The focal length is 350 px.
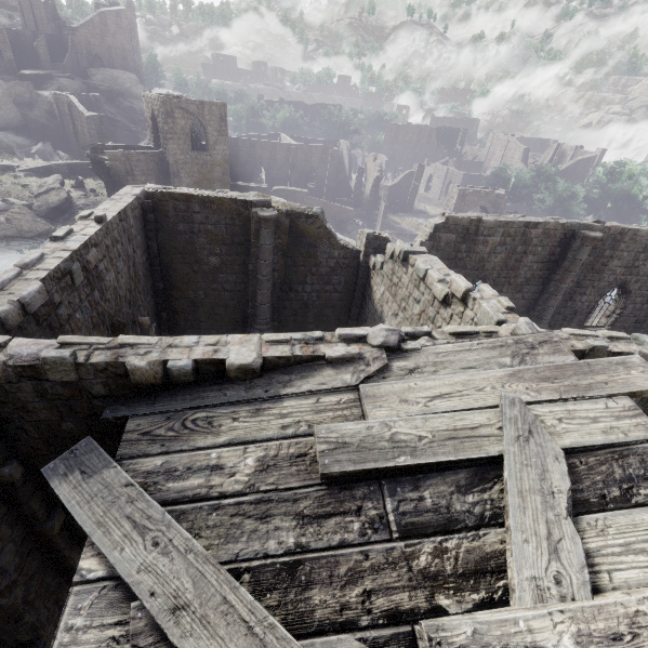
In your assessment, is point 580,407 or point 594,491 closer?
point 594,491

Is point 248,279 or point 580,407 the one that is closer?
point 580,407

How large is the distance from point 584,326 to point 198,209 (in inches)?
851

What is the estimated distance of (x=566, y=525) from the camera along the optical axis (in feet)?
12.2

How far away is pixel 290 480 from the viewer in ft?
14.2

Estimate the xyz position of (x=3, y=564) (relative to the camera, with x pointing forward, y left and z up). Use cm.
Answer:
(560, 528, -395)

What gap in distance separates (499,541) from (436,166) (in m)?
75.8

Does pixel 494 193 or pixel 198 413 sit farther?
pixel 494 193

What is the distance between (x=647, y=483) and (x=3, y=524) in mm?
9264

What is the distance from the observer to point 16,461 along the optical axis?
5435 millimetres

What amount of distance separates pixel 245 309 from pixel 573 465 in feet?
44.1

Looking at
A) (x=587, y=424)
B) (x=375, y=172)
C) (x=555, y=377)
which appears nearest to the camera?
(x=587, y=424)

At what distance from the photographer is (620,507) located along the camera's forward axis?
13.0 feet

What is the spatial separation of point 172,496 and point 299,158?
50398 mm

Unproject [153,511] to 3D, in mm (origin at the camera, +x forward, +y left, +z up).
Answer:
(3972, 1983, -2164)

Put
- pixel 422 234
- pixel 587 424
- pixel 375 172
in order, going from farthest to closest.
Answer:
pixel 375 172
pixel 422 234
pixel 587 424

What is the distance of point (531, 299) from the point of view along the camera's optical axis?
18360 mm

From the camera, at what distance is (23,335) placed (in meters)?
6.10

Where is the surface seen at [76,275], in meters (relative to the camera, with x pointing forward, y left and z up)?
(7.74, 5.65, 1.11)

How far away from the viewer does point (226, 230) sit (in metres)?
13.7

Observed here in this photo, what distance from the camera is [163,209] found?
1273cm

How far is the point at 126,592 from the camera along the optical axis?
140 inches

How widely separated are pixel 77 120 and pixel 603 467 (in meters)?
58.4
